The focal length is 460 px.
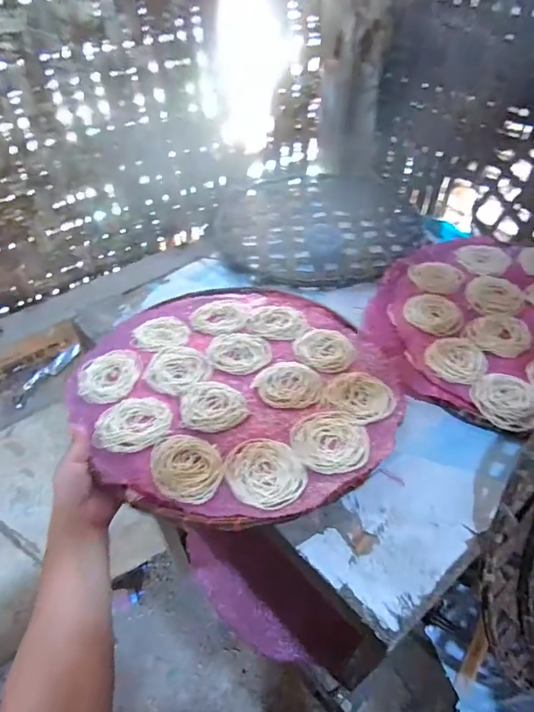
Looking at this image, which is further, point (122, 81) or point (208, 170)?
point (208, 170)

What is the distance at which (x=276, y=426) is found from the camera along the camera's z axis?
50.9cm

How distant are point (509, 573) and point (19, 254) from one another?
34.78 inches

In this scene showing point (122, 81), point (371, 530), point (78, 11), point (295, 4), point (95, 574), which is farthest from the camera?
point (295, 4)

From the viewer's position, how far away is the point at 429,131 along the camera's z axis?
999 mm

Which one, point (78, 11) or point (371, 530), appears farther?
point (78, 11)

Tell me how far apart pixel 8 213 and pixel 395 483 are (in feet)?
2.48

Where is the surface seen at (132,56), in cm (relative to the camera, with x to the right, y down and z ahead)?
(-22.4, -48.0, 82.9)

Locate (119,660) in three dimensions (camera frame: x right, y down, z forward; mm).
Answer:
(-417, 861, 1173)

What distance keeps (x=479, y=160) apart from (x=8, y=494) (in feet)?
3.67

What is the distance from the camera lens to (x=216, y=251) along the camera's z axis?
82.8 centimetres

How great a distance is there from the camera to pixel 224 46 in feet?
2.97

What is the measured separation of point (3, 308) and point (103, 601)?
2.137ft

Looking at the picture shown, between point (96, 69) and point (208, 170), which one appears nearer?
point (96, 69)

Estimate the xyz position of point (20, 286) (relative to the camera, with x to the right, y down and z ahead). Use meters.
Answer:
(-0.456, -0.121, 0.858)

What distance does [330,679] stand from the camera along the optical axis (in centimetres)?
53.4

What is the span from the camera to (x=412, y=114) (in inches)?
39.69

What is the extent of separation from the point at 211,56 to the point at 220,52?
18mm

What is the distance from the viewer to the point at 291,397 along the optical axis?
542 millimetres

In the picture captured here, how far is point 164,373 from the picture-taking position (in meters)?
0.56

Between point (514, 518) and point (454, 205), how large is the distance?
33.96 inches

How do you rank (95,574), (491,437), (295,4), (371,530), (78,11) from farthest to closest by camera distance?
(295,4), (78,11), (491,437), (371,530), (95,574)

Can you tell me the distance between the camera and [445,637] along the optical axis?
1.879ft
